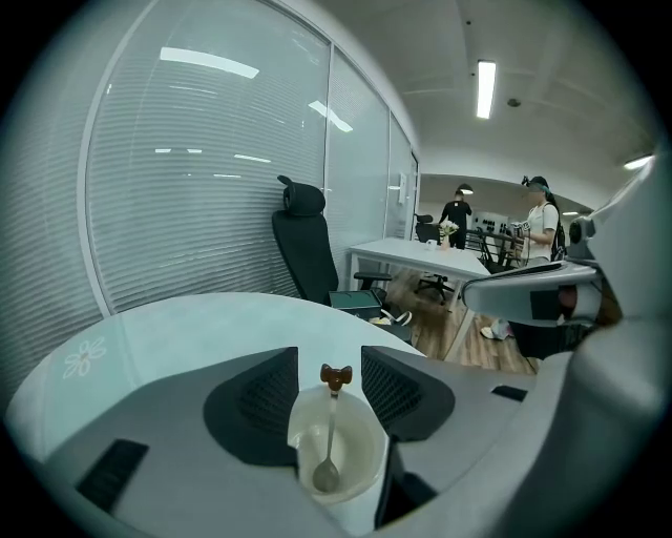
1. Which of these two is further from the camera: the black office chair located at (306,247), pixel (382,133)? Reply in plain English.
pixel (382,133)
